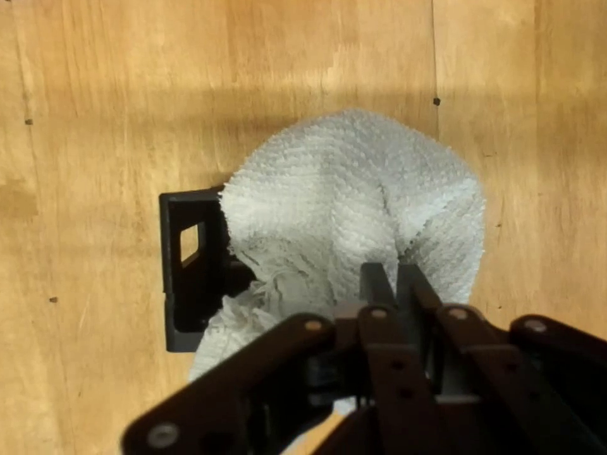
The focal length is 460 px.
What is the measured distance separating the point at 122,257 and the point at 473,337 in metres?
0.31

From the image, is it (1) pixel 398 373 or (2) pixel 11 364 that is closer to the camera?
(1) pixel 398 373

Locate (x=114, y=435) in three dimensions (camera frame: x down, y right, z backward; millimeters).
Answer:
(168, -152, -374)

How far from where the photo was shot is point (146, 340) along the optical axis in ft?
1.20

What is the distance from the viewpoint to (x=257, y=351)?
0.10 metres

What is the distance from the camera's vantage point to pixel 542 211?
0.36 meters

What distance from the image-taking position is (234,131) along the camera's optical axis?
35.0cm

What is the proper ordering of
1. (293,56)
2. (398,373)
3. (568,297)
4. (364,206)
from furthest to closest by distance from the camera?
1. (568,297)
2. (293,56)
3. (364,206)
4. (398,373)

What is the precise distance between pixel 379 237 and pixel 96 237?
0.880 feet

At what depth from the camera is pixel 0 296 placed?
14.13 inches

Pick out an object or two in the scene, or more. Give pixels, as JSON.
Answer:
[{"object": "towel", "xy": [339, 189]}]

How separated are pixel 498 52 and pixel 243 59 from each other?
19.2cm

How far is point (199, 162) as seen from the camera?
0.35 metres

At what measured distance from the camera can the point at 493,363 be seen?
9.3 centimetres

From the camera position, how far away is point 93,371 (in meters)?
0.37

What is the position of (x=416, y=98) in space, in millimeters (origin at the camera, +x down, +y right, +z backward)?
(-98, 86, -352)

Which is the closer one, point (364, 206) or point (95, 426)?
point (364, 206)

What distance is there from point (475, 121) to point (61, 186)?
31.8 cm
